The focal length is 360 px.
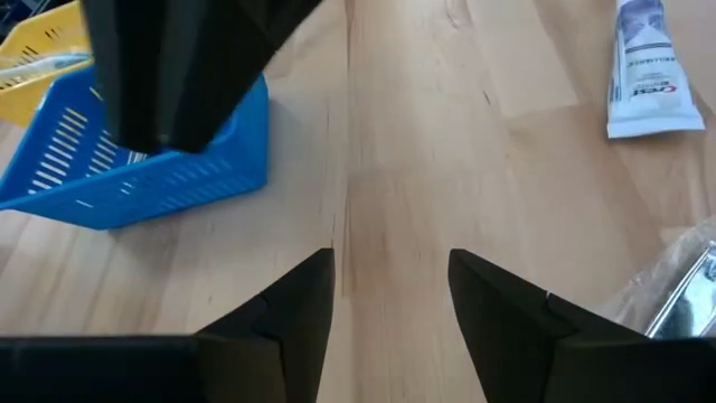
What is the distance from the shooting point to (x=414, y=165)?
0.673 ft

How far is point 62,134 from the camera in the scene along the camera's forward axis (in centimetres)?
24.0

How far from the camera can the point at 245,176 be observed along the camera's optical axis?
8.27 inches

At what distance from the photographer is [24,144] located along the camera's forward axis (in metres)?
0.218

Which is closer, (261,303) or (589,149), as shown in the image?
(261,303)

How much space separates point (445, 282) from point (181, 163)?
0.144 m

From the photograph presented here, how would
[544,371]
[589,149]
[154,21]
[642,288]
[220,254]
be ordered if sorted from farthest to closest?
[220,254] > [589,149] > [642,288] > [154,21] > [544,371]

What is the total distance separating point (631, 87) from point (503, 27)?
0.317 feet

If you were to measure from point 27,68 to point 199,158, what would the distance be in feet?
0.730

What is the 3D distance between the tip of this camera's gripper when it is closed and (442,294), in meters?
0.066

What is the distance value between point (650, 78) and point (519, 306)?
17.5 centimetres

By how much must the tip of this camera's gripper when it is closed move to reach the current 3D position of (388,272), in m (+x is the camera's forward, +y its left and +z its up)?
(0.068, -0.004, -0.014)

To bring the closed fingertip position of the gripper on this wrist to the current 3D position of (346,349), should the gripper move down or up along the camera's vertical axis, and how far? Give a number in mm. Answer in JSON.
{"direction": "down", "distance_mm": 47}

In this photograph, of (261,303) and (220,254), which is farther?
(220,254)

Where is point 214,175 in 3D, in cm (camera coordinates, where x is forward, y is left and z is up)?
(20.1, 8.1, 1.7)

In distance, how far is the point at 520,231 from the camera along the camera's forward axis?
0.170 metres

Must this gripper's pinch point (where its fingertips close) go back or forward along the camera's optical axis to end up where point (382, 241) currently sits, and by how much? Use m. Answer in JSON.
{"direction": "forward", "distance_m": 0.077}

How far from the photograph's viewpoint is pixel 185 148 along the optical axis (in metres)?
0.083

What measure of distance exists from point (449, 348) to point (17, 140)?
42.8cm

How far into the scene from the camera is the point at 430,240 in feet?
0.592

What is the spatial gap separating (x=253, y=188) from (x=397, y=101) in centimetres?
10.7

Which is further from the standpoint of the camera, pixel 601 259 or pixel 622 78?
pixel 622 78

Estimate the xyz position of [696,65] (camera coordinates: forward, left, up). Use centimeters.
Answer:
(19.0, -17.8, 7.4)

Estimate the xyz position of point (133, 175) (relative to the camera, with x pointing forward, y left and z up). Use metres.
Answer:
(0.185, 0.117, 0.015)

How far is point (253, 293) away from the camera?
7.54 inches

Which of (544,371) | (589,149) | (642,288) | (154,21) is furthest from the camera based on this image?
(589,149)

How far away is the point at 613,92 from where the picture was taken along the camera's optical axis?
0.185m
